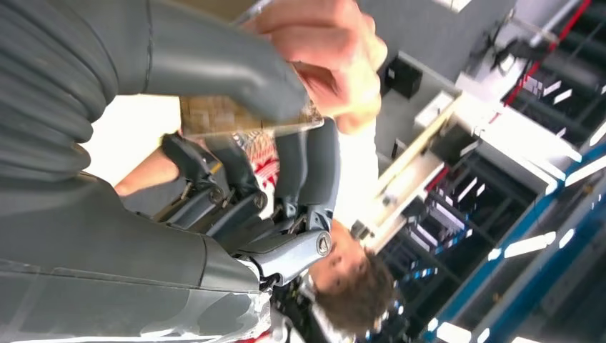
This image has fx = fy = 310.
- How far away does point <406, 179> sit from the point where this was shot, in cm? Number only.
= 276
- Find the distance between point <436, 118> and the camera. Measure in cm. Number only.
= 246
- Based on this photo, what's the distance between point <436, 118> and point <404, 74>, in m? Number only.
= 0.55
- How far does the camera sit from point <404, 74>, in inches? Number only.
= 108
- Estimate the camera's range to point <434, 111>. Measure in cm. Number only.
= 248
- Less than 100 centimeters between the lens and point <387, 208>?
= No
